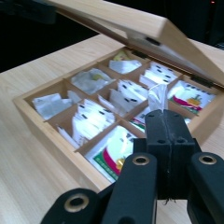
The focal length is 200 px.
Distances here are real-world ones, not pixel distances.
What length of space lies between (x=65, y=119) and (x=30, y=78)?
0.259 meters

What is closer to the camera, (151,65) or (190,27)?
(151,65)

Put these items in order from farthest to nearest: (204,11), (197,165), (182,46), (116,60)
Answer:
(204,11) > (116,60) > (182,46) > (197,165)

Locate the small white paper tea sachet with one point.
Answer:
[157, 97]

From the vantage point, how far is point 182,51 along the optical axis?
0.161 m

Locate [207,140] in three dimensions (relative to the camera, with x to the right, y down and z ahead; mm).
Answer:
(154, 46, 306)

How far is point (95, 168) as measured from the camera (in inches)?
8.36

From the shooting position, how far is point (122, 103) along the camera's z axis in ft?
0.964

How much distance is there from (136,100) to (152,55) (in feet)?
0.389

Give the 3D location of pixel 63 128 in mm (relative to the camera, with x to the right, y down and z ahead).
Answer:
(-62, 22, 282)

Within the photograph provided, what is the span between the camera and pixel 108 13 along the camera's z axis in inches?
6.06

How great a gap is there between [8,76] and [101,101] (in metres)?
0.313

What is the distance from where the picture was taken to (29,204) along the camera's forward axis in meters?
0.277

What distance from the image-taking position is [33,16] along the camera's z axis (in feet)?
0.850

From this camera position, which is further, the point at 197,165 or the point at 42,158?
the point at 42,158

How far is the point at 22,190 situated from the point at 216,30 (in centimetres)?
191.6

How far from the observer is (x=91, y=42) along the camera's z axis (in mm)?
603

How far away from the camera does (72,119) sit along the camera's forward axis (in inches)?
11.05
